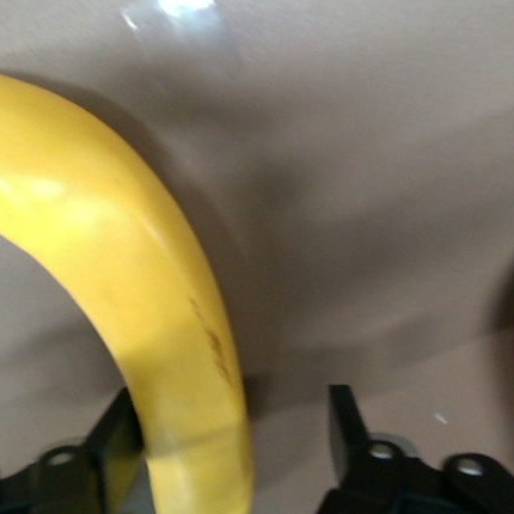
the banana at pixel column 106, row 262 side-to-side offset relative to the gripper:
left by 3 centimetres
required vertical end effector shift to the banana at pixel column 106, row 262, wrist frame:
up by 6 centimetres
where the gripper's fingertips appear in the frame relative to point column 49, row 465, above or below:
above
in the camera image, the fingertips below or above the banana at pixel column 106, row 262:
below
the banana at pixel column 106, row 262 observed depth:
12 centimetres
